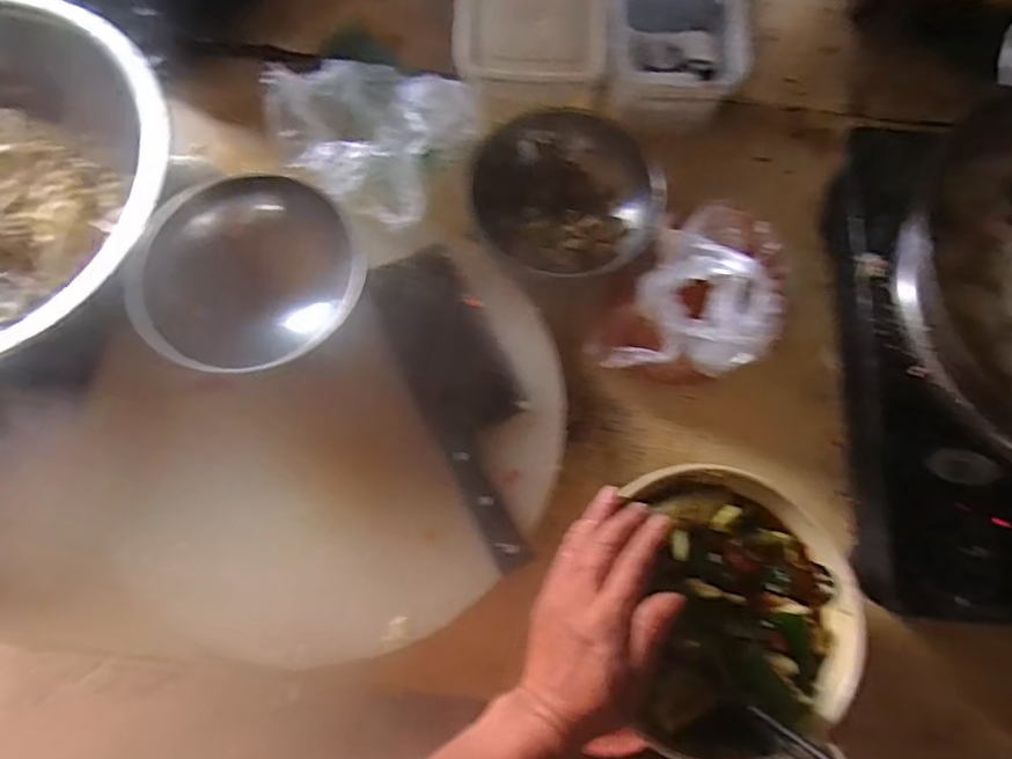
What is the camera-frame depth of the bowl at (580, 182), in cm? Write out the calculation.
Opposite edges: (469, 192), (667, 192)
Physical span parallel to the image plane: about 18.2 cm
Span in pixels = 667 - 469 = 198 px
Focal length: about 650 px
Distance from the camera = focal length * physical span / span in pixels = 650 * 18.2 / 198 = 59.7 cm
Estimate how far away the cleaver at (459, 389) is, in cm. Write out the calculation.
Opposite edges: (386, 263), (529, 557)
Physical span parallel to the image plane: about 27.1 cm
Span in pixels = sqrt((529 - 386)^2 + (557 - 263)^2) = 327 px
Distance from the camera = focal length * physical span / span in pixels = 650 * 27.1 / 327 = 53.9 cm
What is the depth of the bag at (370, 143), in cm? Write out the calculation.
Opposite edges: (266, 127), (480, 127)
Physical span parallel to the image plane: about 19.8 cm
Span in pixels = 480 - 266 = 214 px
Distance from the camera = focal length * physical span / span in pixels = 650 * 19.8 / 214 = 60.1 cm
